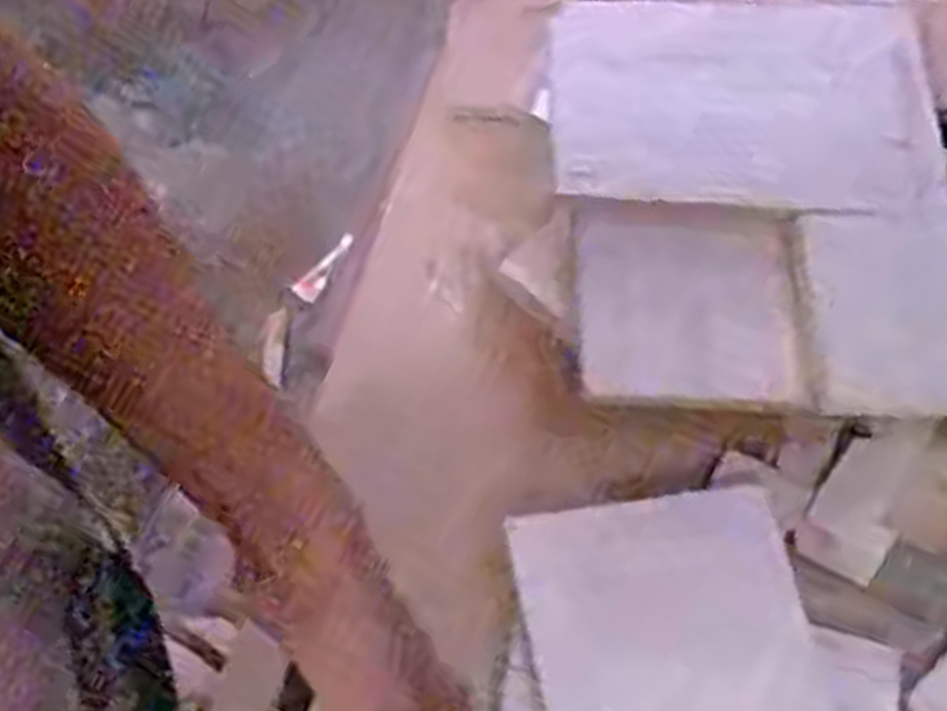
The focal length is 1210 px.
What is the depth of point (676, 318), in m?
0.643
